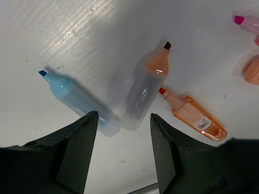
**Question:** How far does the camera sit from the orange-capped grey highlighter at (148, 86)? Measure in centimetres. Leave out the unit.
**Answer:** 15

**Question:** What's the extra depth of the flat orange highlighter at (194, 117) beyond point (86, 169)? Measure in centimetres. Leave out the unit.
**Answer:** 6

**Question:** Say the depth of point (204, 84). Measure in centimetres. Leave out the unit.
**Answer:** 17

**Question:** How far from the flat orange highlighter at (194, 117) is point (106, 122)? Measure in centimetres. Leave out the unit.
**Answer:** 10

